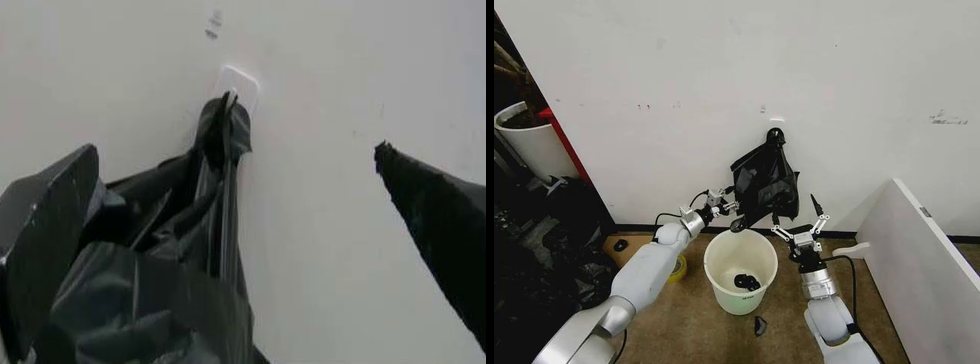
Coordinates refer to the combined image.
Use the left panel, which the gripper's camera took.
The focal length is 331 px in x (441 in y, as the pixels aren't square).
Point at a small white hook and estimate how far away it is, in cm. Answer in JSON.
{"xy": [241, 88], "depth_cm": 40.0}
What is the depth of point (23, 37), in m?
0.431
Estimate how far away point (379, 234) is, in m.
0.372
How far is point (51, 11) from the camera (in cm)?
43.1
